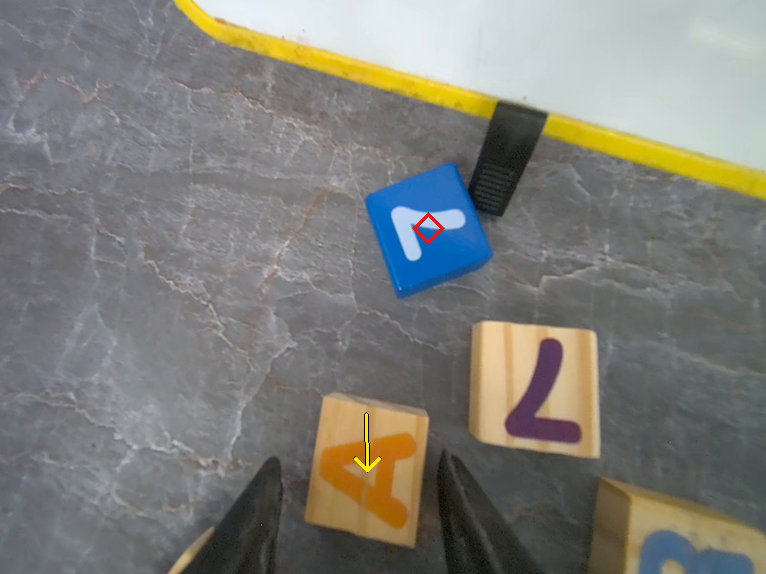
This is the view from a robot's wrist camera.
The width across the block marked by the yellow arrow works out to three centimetres.
